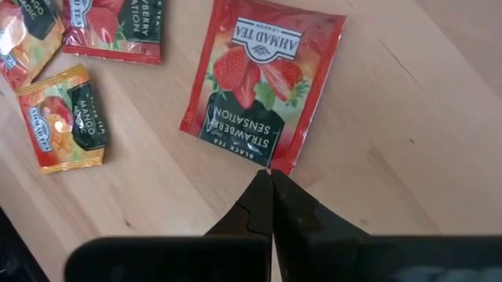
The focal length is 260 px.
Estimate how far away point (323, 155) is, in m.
0.123
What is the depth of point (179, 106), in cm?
14.7
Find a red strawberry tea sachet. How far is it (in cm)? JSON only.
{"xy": [271, 45], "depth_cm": 11.7}
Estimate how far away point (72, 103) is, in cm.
16.9
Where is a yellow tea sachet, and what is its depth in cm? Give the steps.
Position in the image: (65, 124)
Edges: (50, 78), (78, 167)
Span in the image = √((78 − 50)² + (167 − 78)²) = 93 px
Real span ≈ 6.4 cm
Depth = focal length × real span ÷ span in the image = 260 × 6.4 ÷ 93 = 17.9 cm
